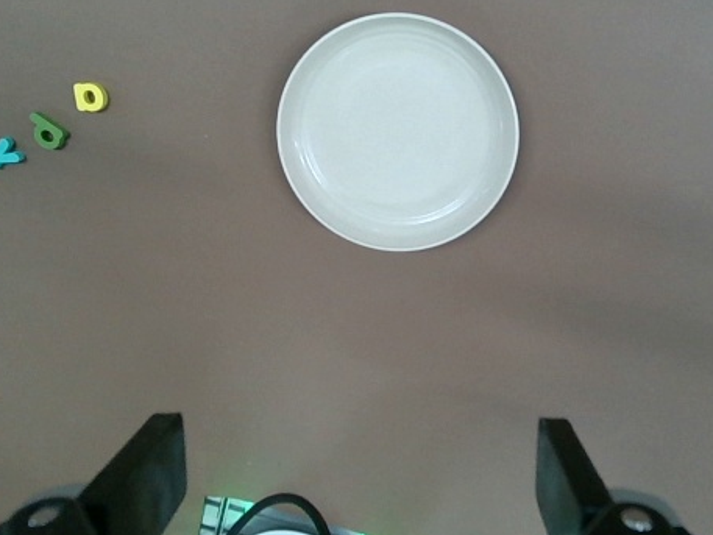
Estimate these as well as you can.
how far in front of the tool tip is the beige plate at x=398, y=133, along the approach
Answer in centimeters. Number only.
36.1
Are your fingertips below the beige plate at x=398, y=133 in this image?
yes
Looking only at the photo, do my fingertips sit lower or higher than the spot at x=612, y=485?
higher
